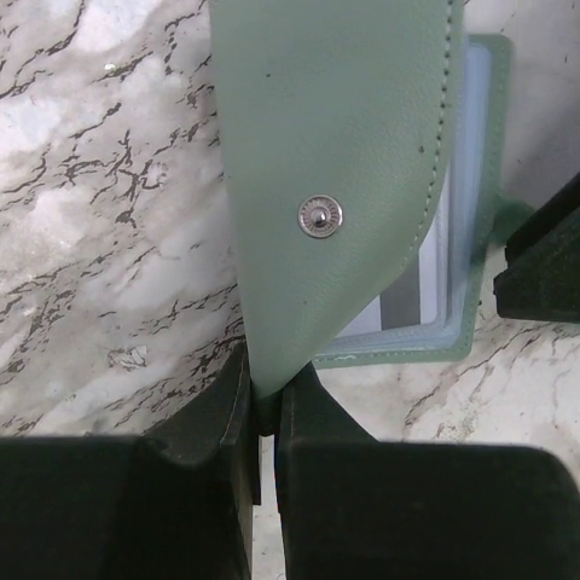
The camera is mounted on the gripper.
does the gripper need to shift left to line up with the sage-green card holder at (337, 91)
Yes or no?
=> No
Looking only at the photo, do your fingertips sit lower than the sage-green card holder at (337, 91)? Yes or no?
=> Yes
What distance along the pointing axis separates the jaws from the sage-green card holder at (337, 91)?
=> 0.6cm
